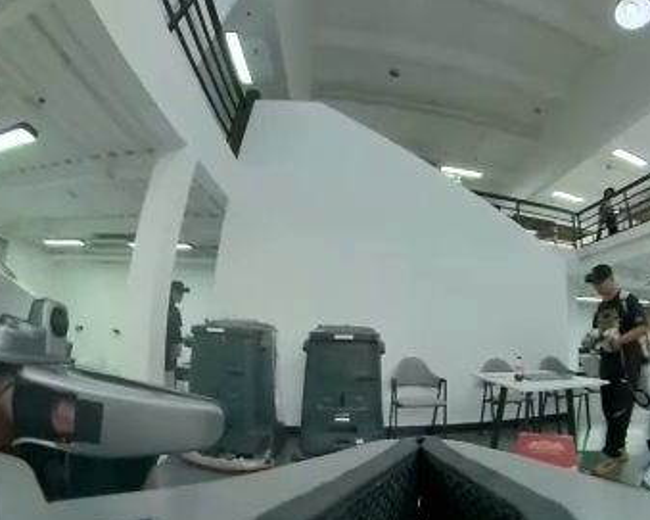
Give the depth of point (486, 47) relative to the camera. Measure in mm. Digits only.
4041
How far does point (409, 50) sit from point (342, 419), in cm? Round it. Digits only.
578
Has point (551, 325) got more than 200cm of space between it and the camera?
yes
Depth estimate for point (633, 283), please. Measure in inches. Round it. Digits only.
142
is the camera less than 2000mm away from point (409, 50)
no
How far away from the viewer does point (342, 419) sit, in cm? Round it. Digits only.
182
